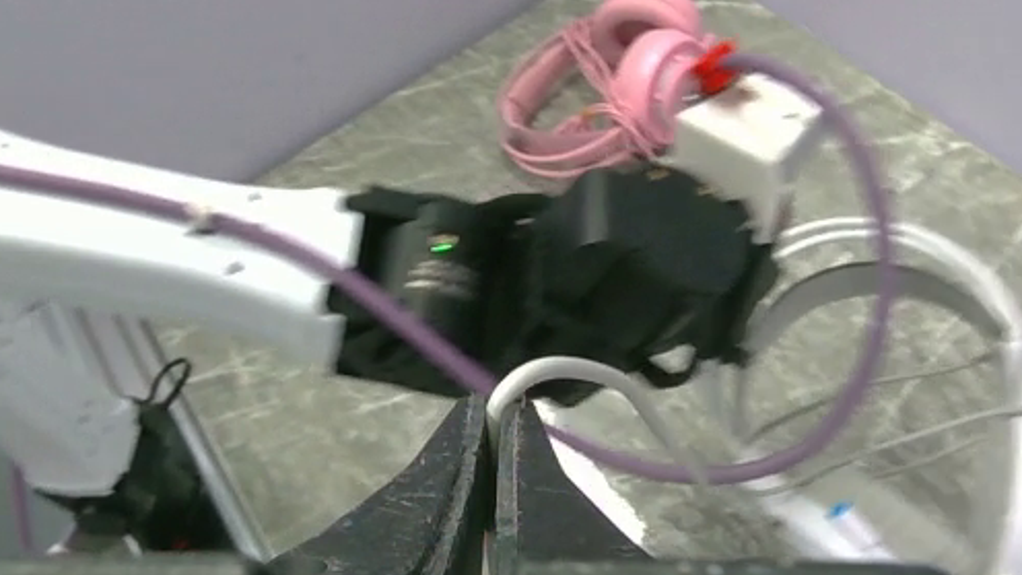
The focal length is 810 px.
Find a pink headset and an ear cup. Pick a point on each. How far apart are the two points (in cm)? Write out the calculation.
Pink headset: pixel (639, 50), depth ≈ 71.8 cm
Ear cup: pixel (639, 7), depth ≈ 74.9 cm
Difference in the image plane ≈ 5.1 cm
Depth difference = 74.9 − 71.8 = 3.1 cm
Total distance = √(difference in the image plane² + depth difference²) = √(5.1² + 3.1²) = 6.0 cm
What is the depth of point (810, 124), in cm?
35.2
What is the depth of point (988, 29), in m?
0.664
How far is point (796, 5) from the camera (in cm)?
83.3
